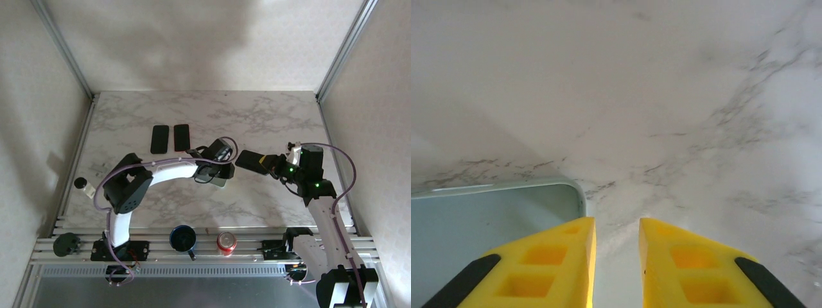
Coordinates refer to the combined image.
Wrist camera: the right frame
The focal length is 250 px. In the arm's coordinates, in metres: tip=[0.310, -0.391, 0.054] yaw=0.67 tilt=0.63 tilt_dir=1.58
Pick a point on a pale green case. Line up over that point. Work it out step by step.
Pale green case: at (488, 215)
Where the gripper would land: (585, 206)
Gap right in the picture ~ -0.047 m
Gap up in the picture ~ 0.000 m
Picture right, in the arm's axes = (cos(yaw), sin(yaw)) = (cos(0.67), sin(0.67)) = (0.784, 0.621)
Picture up, in the arm's axes = (-sin(yaw), cos(yaw)) = (-0.621, 0.784)
Move = gap right * picture right + gap up * picture up = -0.047 * (0.784, 0.621) + 0.000 * (-0.621, 0.784) = (-0.037, -0.029) m
Goal = tip + move = (0.310, -0.391) + (-0.037, -0.029) = (0.273, -0.420) m
Length of the move = sqrt((-0.037)**2 + (-0.029)**2) = 0.047 m
Lined up to begin with (within 0.02 m)? 0.047 >= 0.02, so no
